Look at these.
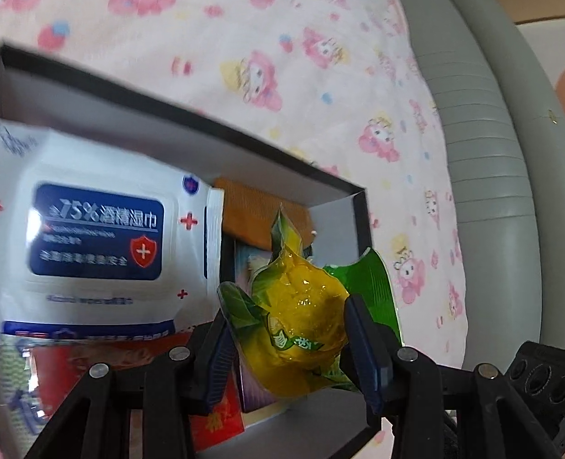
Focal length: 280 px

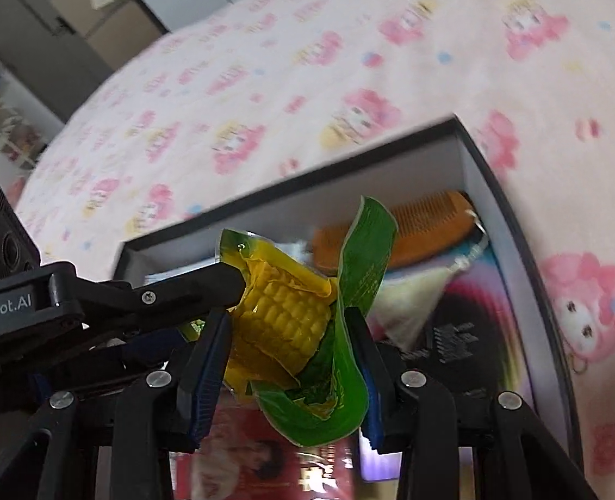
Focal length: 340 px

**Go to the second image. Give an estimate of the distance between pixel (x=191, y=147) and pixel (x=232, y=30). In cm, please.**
44.5 cm

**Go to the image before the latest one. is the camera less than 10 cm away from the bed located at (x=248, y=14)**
no

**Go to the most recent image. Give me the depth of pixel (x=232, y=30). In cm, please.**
68.6 cm

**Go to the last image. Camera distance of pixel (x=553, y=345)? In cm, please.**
10.7 cm

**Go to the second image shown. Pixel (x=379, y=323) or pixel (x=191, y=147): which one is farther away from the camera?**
pixel (x=191, y=147)

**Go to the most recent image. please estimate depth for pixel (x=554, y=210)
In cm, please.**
18.8 cm

